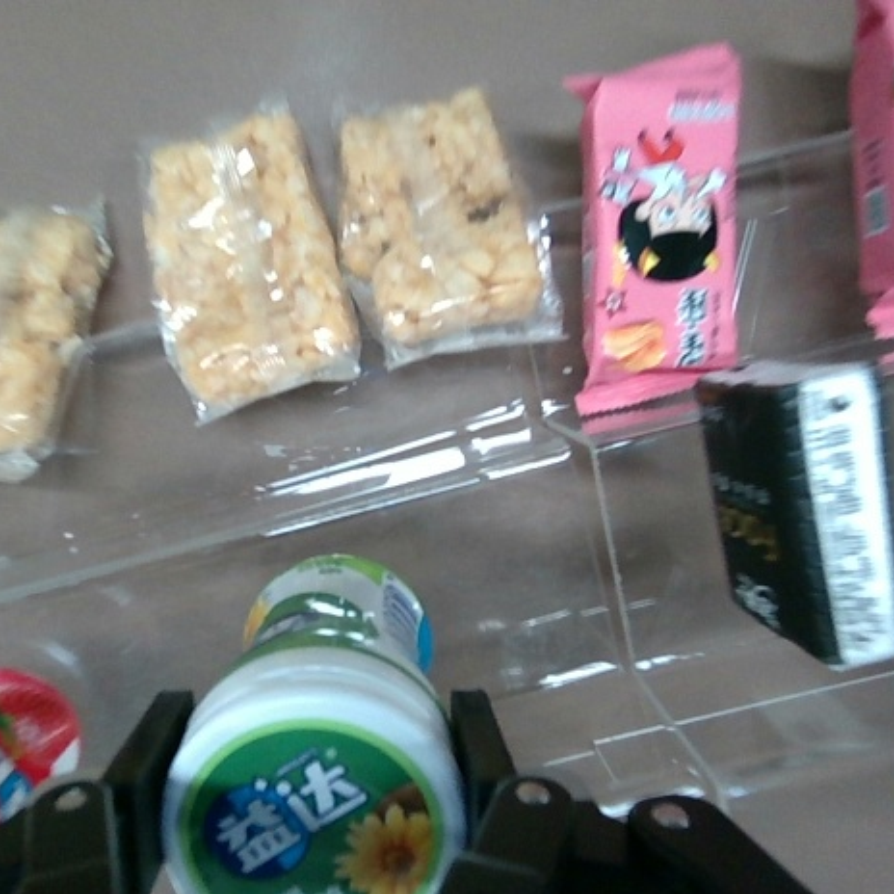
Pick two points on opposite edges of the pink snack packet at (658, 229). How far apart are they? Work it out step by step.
Real size ≈ 11.4 cm
Edge pixels: (652, 62), (664, 395)
Size in the image = sqrt((664 - 652)^2 + (395 - 62)^2) = 333 px
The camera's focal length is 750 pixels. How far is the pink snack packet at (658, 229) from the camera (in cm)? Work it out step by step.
Depth = focal length * real size / size in the image = 750 * 11.4 / 333 = 25.7 cm
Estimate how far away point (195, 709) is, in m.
0.14
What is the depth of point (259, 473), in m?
0.32
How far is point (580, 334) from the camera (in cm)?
31.4
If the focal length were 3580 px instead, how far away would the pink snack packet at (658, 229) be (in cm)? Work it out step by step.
Depth = focal length * real size / size in the image = 3580 * 11.4 / 333 = 122.6 cm
